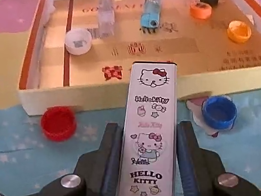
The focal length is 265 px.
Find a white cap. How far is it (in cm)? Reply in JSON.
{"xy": [78, 41], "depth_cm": 27.6}
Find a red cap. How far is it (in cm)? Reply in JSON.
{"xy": [57, 124], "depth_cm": 20.9}
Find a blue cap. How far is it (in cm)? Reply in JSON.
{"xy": [219, 110], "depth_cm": 23.4}
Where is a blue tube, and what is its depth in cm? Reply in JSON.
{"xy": [152, 15], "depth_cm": 32.6}
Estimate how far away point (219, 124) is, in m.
0.22
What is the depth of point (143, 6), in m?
0.35
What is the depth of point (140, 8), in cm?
36.8
